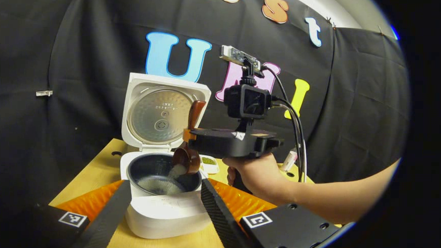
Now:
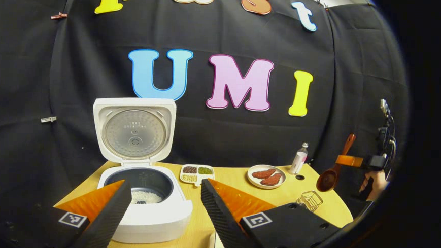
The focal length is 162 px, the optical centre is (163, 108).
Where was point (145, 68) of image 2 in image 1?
[162, 52]
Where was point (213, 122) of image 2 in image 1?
[219, 114]
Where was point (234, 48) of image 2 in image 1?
[249, 48]
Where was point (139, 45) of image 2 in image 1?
[159, 28]
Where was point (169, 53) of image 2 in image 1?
[189, 41]
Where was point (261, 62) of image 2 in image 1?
[269, 65]
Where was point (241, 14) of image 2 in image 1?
[260, 18]
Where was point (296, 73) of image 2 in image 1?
[297, 81]
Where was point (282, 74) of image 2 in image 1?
[285, 79]
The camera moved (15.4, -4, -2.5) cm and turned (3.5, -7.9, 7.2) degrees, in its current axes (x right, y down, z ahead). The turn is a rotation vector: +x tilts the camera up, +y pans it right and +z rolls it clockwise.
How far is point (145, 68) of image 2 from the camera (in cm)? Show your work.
In image 1: (162, 52)
Lens distortion: too large to triangulate
Estimated depth ~ 78.1 cm
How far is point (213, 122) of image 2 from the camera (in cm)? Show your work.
In image 1: (219, 114)
Lens distortion: small
With the camera's turn undone = (219, 114) rotated by (-3.5, 7.9, -7.2) degrees = (247, 116)
Disparity in x = 247 - 213 = 34 px
Pixels from centre = 247 - 163 = 84 px
Depth = (focal length * move right - pixels from centre * move ahead) / disparity = (162 * 15.4 - 84 * (-2.5)) / 34 = (2494.8 - (-210)) / 34 = 2704.8 / 34 = 79.6 cm
